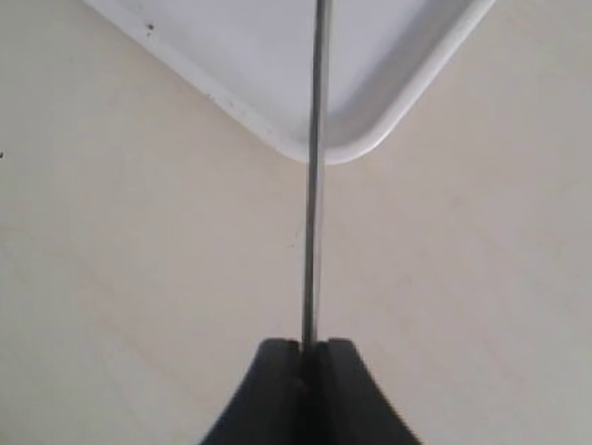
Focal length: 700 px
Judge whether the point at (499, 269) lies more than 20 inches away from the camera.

No

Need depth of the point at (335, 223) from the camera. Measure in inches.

10.8 inches or so.

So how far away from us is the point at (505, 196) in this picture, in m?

The depth is 0.269 meters.

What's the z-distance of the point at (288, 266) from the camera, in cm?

The point at (288, 266) sits about 27.8 centimeters away.

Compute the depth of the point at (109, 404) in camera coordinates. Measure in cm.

The camera is 28.8 centimeters from the point at (109, 404).

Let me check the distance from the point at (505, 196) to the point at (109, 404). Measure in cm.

Roughly 17.7 centimeters in a straight line.

